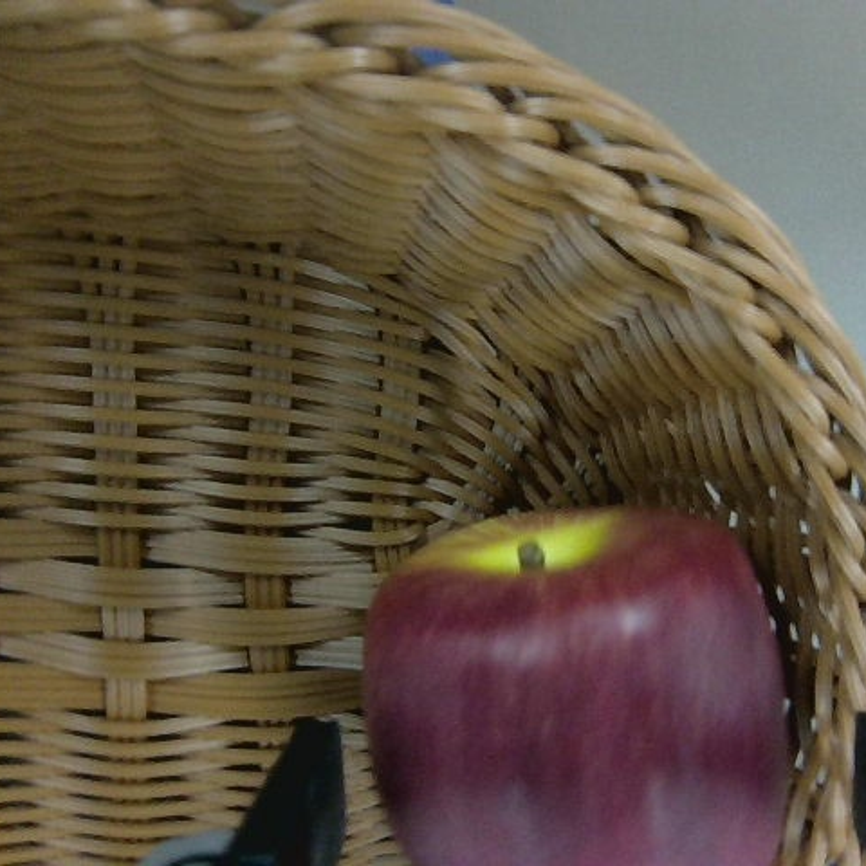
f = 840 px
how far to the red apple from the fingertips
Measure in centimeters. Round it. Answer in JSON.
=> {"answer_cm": 3}
